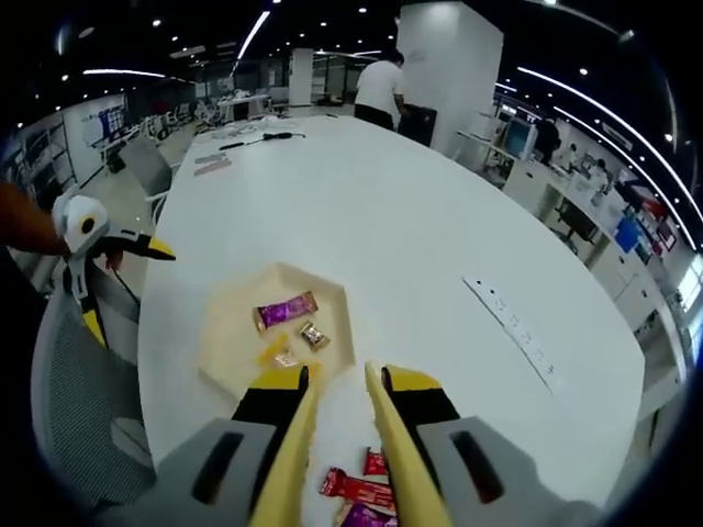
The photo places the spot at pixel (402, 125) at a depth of 233.8 cm.
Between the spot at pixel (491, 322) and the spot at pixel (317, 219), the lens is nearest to the spot at pixel (491, 322).
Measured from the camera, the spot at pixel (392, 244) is 45.4 cm away.
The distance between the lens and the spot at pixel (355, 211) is 52.6 cm.
